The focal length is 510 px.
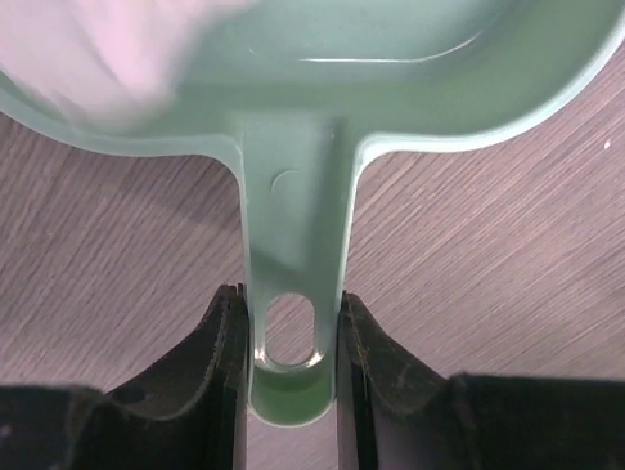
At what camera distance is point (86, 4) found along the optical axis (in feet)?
0.35

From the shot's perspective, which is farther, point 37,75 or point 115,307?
point 115,307

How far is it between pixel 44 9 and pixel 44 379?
15.6 cm

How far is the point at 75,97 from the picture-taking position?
0.11m

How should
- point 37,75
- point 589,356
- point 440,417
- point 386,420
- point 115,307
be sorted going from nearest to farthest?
1. point 440,417
2. point 386,420
3. point 37,75
4. point 115,307
5. point 589,356

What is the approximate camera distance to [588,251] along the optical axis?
201mm

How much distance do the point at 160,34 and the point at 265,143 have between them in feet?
0.11

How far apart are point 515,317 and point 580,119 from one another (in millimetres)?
101

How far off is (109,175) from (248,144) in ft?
0.18

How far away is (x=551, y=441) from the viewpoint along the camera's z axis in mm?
32

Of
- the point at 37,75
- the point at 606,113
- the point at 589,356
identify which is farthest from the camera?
the point at 589,356

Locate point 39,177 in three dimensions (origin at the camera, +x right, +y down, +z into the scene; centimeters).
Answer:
(-7.7, -1.6, 14.0)

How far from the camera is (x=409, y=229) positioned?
0.581 feet

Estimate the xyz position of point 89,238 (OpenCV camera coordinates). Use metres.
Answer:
(-0.070, 0.001, 0.158)

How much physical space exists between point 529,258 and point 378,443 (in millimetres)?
147

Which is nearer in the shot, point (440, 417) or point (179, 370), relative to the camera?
point (440, 417)

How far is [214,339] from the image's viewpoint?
0.340 feet

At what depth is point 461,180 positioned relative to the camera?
6.50 inches

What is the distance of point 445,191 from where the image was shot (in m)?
0.17

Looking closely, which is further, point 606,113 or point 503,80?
point 606,113

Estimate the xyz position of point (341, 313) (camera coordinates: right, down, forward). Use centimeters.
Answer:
(0.7, 2.0, 12.8)

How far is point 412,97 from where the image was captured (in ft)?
0.40
